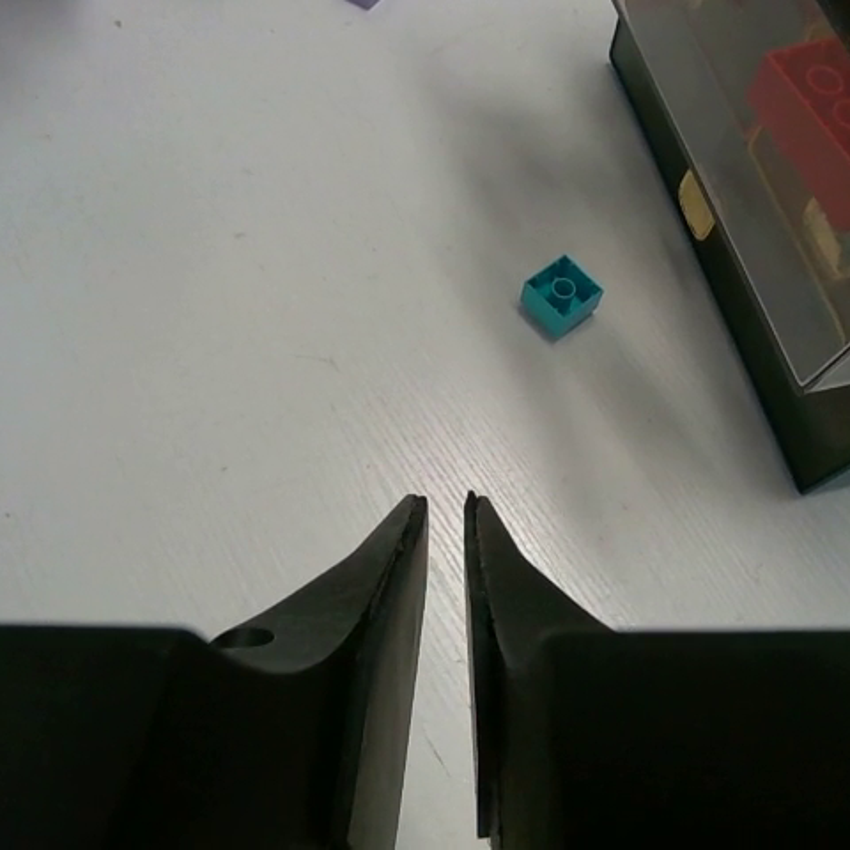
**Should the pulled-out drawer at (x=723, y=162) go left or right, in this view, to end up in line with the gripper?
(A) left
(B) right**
A

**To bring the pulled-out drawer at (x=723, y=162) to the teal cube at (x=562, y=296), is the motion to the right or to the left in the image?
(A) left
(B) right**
A

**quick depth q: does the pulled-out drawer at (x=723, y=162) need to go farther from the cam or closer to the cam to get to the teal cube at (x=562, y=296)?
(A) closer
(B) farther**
B

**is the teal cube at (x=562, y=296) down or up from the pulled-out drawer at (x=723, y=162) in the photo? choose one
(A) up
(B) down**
B

